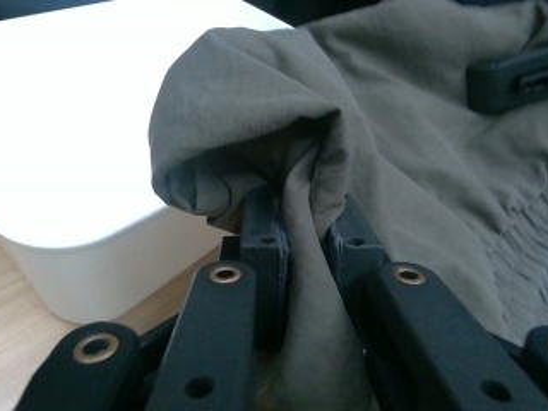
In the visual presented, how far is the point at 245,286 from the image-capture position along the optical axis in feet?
0.227

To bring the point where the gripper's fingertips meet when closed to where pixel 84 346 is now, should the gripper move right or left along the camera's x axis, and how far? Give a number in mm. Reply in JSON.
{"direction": "left", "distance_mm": 36}

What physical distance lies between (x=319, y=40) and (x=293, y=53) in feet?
0.241

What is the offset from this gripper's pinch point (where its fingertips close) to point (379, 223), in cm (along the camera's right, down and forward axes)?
(2.6, -0.1, 0.2)

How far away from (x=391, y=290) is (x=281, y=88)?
0.180ft

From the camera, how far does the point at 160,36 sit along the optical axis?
1.107ft

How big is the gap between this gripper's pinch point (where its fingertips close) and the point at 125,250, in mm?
97

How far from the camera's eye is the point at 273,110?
0.089 metres

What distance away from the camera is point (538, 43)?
0.176m

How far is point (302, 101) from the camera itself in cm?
8.9

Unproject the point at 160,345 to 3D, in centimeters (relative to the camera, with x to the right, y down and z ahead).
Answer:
(-2.2, 2.7, 6.9)

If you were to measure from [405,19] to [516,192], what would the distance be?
10.4 cm

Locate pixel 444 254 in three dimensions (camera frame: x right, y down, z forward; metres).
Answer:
(0.076, 0.022, 0.168)

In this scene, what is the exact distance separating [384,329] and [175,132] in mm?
65

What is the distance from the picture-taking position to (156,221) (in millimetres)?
174

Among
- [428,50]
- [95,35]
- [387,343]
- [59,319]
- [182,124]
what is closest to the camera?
[387,343]

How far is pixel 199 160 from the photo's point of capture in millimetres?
104

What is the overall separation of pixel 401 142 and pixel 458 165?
0.106 feet

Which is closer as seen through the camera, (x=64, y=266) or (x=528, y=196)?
(x=64, y=266)

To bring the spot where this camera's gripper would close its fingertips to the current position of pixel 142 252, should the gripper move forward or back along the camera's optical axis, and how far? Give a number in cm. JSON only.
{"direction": "forward", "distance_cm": 7.2}

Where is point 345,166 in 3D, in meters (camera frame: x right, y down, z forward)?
(0.018, -0.010, 0.093)

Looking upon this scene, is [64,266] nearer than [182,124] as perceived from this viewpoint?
No

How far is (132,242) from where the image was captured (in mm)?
170

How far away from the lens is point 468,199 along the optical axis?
187 mm

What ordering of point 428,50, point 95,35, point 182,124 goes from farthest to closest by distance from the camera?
1. point 95,35
2. point 428,50
3. point 182,124

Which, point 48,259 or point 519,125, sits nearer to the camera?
point 48,259

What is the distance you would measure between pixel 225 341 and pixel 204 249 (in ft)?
0.648
